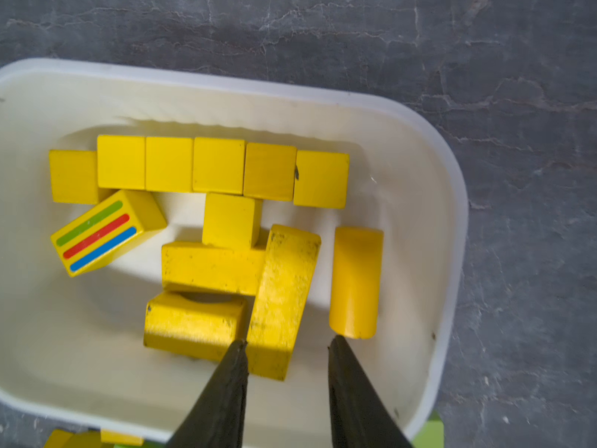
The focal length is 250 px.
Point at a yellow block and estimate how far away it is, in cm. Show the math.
Position in the image: (294, 246)
Endpoints: (262, 376), (297, 229)
Size in the image = sqrt((297 - 262)**2 + (376 - 229)**2) = 151 px
Actual size ~ 9.1 cm
Distance = focal length * actual size / size in the image = 250 * 9.1 / 151 = 15.1 cm
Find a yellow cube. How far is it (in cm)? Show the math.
Position in the image: (321, 174)
Endpoints: (296, 177), (347, 181)
Size in the image = sqrt((347 - 296)**2 + (181 - 177)**2) = 51 px
Actual size ~ 3.0 cm
Distance = focal length * actual size / size in the image = 250 * 3.0 / 51 = 14.7 cm
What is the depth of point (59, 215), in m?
0.179
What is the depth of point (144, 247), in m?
0.187
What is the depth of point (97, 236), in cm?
15.6
